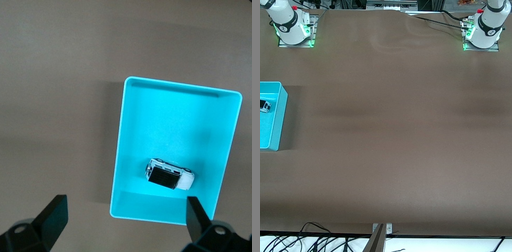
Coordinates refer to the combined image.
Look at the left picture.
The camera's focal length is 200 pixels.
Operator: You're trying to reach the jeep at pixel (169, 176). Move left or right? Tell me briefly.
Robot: I'd say right.
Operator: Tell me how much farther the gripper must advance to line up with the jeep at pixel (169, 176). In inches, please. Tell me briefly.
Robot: 12.4 inches along the approach axis.
